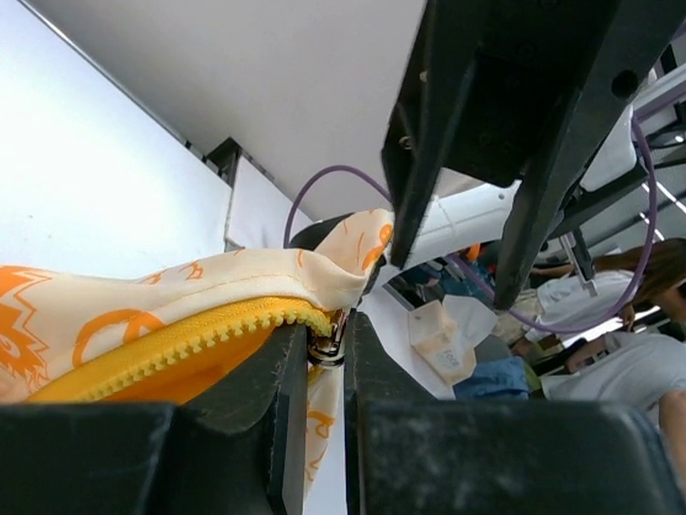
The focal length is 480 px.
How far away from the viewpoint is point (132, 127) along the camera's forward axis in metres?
0.57

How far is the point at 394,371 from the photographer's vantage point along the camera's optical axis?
9.6 centimetres

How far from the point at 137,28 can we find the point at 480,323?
75.8 centimetres

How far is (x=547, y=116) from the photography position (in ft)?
0.62

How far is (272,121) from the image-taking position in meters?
0.72

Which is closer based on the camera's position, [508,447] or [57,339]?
[508,447]

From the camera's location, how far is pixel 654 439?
0.03 m

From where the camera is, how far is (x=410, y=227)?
0.16m

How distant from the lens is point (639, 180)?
475 millimetres

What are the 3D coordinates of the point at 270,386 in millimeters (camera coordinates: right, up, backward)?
(-13, -24, -88)

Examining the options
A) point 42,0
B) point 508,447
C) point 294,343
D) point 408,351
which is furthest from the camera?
point 408,351

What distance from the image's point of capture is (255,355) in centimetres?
10.6

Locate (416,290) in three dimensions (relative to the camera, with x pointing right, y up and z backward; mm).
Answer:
(179, -79, -1168)

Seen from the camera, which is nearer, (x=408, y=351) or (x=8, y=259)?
(x=8, y=259)

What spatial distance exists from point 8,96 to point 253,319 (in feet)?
1.46

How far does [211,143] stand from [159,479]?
74.7 cm

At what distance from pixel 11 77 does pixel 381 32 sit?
1.411ft
